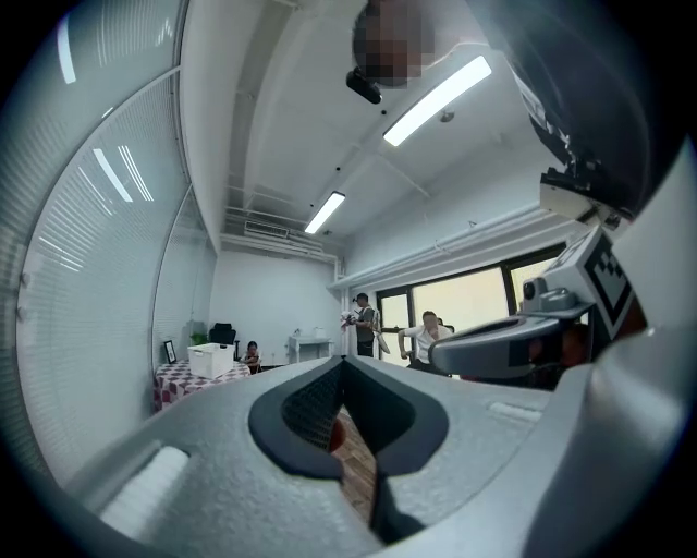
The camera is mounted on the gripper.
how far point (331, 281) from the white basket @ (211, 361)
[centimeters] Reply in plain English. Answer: The distance separating point (331, 281) and the white basket @ (211, 361) is roughly 380.4 cm.
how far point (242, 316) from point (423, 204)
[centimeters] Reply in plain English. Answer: The distance separating point (242, 316) and point (423, 204) is roughly 423.6 cm.
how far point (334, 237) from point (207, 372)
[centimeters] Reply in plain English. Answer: The distance separating point (334, 237) and point (207, 372) is roughly 390.3 cm.
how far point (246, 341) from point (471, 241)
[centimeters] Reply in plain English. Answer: The distance separating point (246, 341) and point (471, 241) is roughly 442.7 cm.
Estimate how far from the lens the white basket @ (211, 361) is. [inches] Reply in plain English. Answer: The white basket @ (211, 361) lies at roughly 36.9 in from the camera.
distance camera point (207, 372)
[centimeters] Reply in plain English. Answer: In camera coordinates, point (207, 372) has a depth of 91.6 cm.
